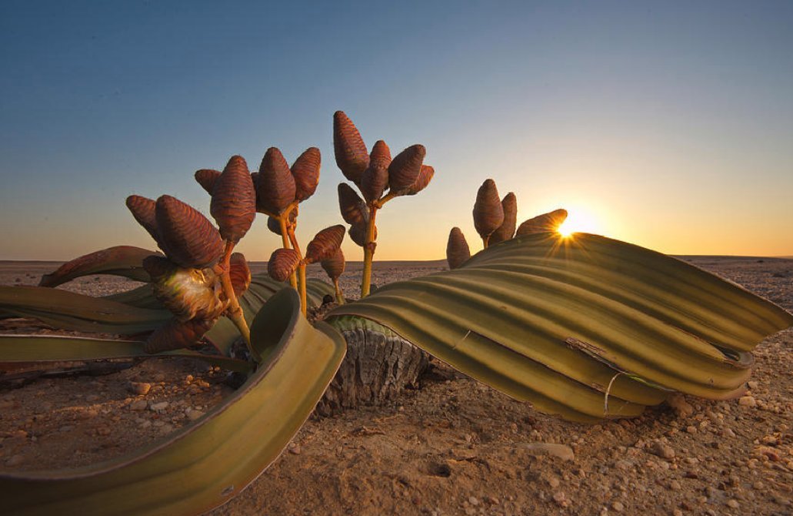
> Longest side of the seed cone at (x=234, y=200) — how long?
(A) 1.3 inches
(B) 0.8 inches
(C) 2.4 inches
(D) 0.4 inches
(C)
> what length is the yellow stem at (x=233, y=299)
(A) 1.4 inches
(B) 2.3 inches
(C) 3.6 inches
(C)
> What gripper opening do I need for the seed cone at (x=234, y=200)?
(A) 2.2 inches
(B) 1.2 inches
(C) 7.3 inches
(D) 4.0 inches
(B)
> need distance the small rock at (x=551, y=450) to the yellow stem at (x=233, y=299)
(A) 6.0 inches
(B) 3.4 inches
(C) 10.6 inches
(C)
